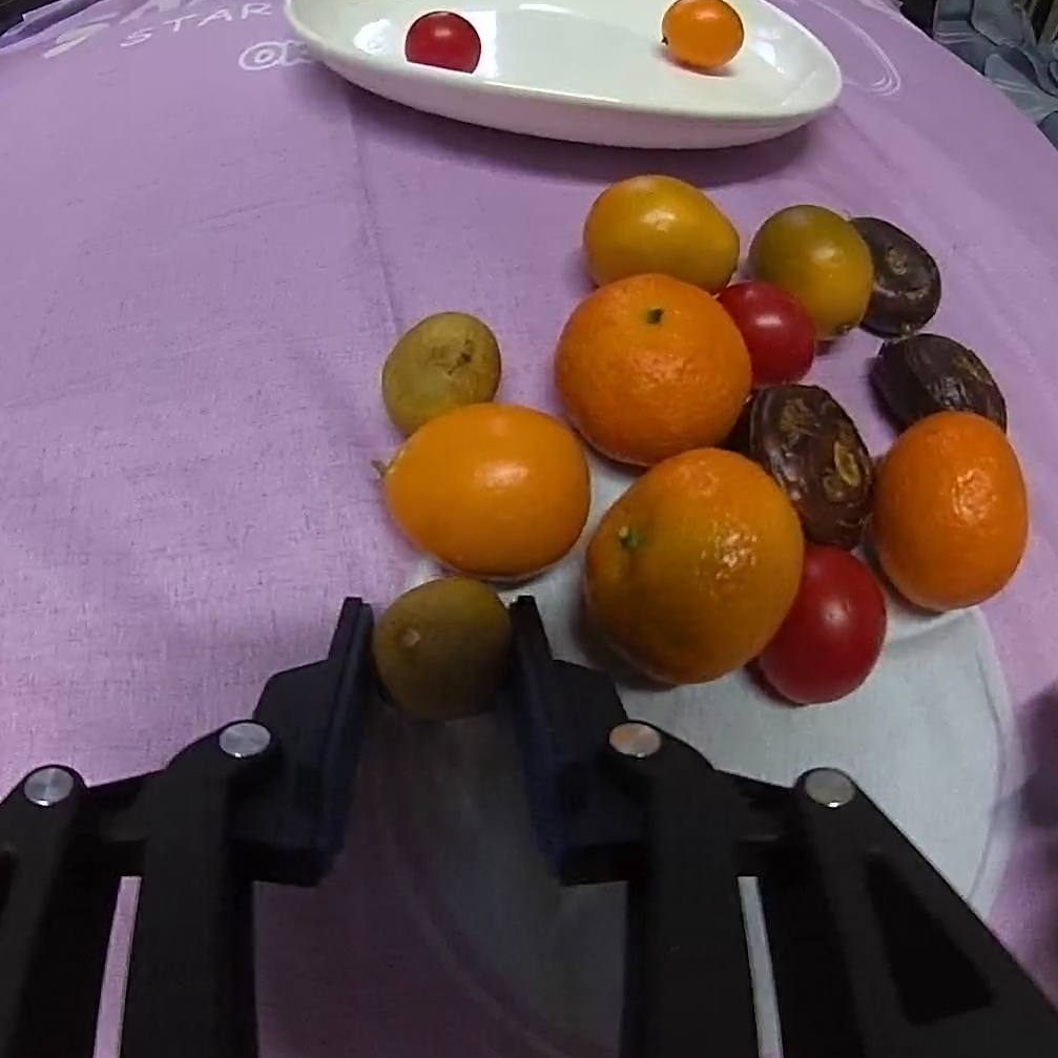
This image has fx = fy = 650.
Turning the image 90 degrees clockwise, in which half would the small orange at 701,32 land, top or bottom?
bottom
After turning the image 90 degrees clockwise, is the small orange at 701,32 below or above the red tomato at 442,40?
below
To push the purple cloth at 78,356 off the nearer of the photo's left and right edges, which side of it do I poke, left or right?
right
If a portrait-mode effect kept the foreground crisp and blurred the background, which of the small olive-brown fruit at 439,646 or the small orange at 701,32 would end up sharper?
the small olive-brown fruit
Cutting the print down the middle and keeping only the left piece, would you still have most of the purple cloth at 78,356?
yes
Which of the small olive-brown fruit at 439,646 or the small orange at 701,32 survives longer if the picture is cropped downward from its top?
the small olive-brown fruit
